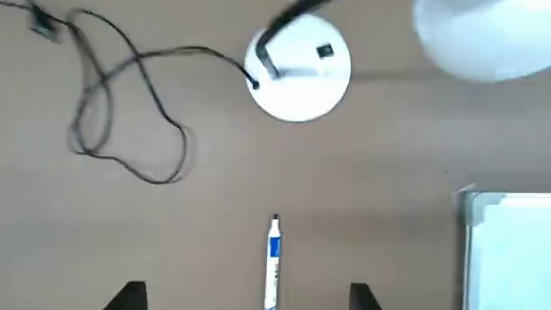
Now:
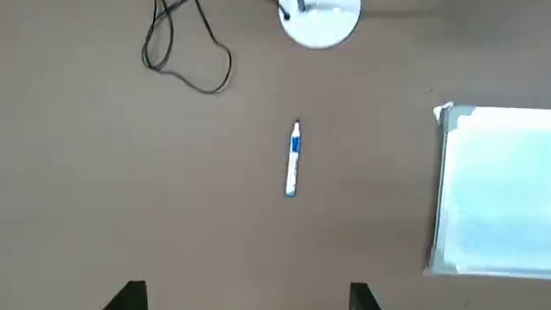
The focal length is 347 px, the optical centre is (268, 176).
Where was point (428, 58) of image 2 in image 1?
[440, 131]
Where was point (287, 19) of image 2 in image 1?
[256, 87]
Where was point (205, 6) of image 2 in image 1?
[151, 73]
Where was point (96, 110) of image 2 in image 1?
[16, 206]
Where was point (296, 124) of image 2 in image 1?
[275, 221]
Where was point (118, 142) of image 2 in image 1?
[46, 247]
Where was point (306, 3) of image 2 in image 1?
[280, 67]
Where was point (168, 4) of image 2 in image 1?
[104, 71]
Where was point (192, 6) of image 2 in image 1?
[135, 73]
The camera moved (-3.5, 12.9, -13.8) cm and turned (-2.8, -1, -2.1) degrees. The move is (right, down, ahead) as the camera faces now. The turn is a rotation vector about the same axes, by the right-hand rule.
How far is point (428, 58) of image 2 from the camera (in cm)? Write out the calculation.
In image 1: (440, 131)
Lens distortion: small
Corrected for the turn = (440, 131) rotated by (2.8, 1, 2.1) degrees = (451, 120)
Parallax in y = 120 - 58 = 62 px
Pixels from centre = 120 - 176 = -56 px
Depth = (focal length × move down - pixels from centre × move ahead) / parallax = (347 × 12.9 - (-56) × (-13.8)) / 62 = (4476.3 - 772.8) / 62 = 3703.5 / 62 = 59.7 cm
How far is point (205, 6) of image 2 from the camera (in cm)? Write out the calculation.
In image 1: (151, 73)
Lens distortion: small
Corrected for the turn = (151, 73) rotated by (2.8, 1, 2.1) degrees = (160, 51)
Parallax in x = 160 - 205 = -45 px
Pixels from centre = 160 - 268 = -108 px
Depth = (focal length × move right - pixels from centre × move ahead) / parallax = (347 × (-3.5) - (-108) × (-13.8)) / (-45) = (-1214.5 - 1490.4) / (-45) = -2704.9 / (-45) = 60.1 cm
